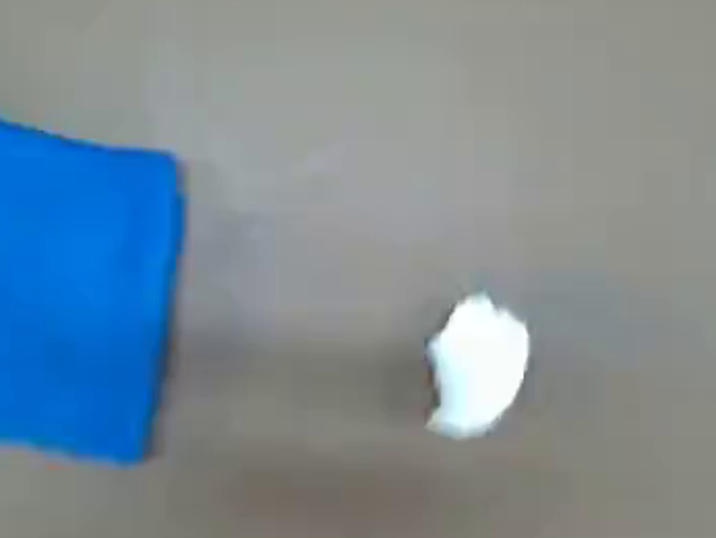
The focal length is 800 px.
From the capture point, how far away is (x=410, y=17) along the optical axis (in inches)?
19.01

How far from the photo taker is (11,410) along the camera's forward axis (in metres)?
0.461

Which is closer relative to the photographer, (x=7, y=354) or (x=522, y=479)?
(x=7, y=354)

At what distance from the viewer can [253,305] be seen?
0.482 meters

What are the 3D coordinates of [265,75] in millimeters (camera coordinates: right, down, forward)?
(-54, -112, 478)

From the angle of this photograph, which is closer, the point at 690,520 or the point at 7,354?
the point at 7,354

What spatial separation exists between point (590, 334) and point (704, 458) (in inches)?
4.42

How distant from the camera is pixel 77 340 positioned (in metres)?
0.460

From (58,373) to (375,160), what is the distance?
0.224 metres

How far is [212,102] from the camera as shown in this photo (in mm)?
476

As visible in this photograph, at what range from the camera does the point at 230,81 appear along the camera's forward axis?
0.477 meters

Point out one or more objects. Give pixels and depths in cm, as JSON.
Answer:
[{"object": "blue cloth", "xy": [3, 274], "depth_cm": 45.5}, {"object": "used tissue", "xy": [476, 369], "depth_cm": 46.9}]

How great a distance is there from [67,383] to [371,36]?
27.0cm

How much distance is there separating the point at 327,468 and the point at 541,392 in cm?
14.1

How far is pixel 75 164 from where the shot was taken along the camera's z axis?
0.461 meters

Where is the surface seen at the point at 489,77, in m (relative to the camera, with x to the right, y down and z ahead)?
(0.078, -0.112, 0.487)

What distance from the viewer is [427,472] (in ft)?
1.616
